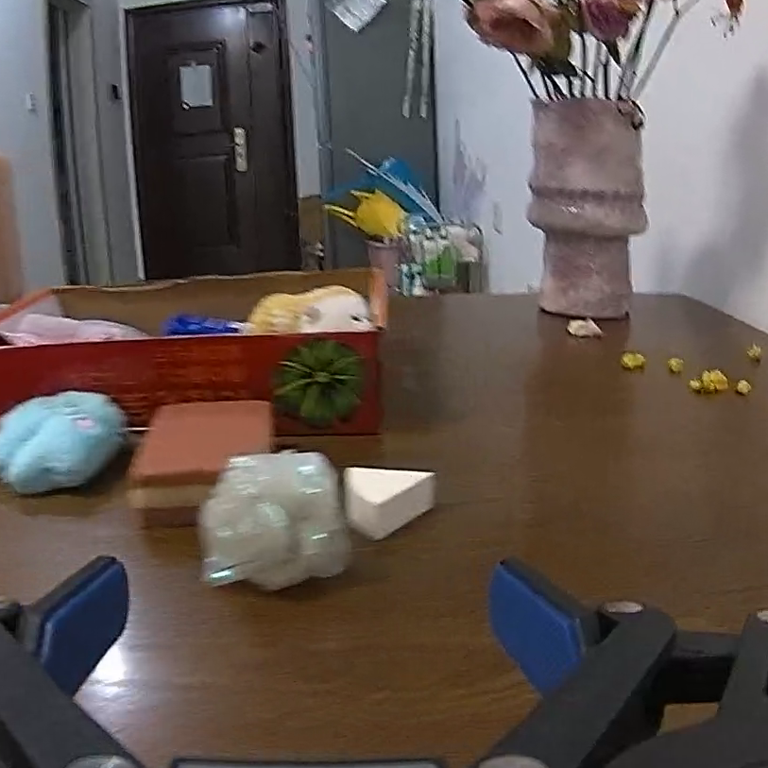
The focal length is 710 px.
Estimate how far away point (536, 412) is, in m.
0.476
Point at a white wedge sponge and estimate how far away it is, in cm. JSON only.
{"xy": [390, 499], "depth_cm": 33.1}
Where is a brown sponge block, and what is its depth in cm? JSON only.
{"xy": [198, 456], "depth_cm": 36.3}
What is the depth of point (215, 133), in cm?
470.3
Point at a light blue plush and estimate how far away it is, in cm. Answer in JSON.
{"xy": [55, 442], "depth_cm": 39.3}
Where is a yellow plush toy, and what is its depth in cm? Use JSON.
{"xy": [310, 310], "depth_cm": 54.4}
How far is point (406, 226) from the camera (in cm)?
251.4
